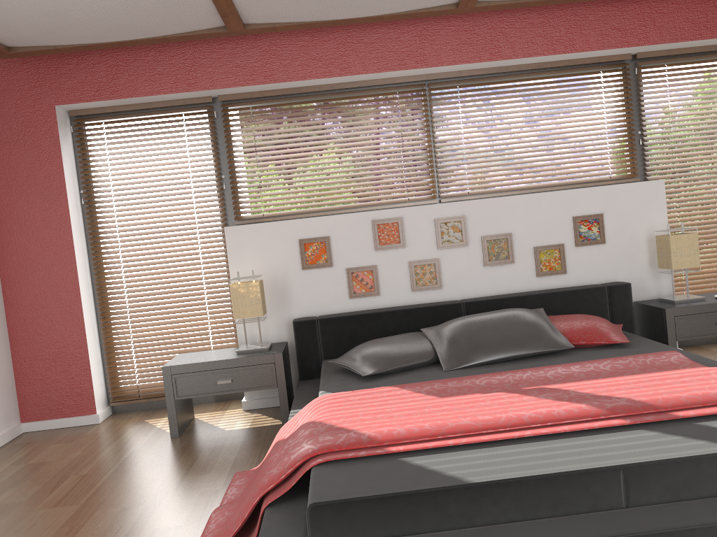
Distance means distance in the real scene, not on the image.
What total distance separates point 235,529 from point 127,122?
3.10 m

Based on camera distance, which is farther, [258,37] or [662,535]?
[258,37]

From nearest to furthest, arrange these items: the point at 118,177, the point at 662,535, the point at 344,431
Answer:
the point at 662,535 < the point at 344,431 < the point at 118,177

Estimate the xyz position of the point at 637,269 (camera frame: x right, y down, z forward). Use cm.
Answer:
(185, 1, 411)

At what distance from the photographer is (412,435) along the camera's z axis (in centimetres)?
214

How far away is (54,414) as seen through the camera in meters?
4.11

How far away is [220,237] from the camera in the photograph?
4.33m

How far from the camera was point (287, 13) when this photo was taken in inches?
140

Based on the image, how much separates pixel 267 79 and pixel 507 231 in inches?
73.0

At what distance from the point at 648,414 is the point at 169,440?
257 centimetres

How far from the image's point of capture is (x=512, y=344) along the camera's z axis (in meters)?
3.26

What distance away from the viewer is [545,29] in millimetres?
4109

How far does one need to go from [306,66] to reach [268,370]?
198 cm

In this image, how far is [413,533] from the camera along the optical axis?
1.79 m

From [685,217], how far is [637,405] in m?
2.78

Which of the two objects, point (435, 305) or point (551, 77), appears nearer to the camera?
point (435, 305)

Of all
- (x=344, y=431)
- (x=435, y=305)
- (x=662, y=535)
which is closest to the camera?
(x=662, y=535)

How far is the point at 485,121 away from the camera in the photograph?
4.29m

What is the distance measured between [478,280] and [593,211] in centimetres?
88

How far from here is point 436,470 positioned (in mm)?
1918

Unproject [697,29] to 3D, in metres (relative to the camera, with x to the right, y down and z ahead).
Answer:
(2.26, -1.60, 4.15)

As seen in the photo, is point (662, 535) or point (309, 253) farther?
point (309, 253)

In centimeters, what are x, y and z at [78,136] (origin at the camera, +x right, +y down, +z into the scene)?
(-190, -89, 420)
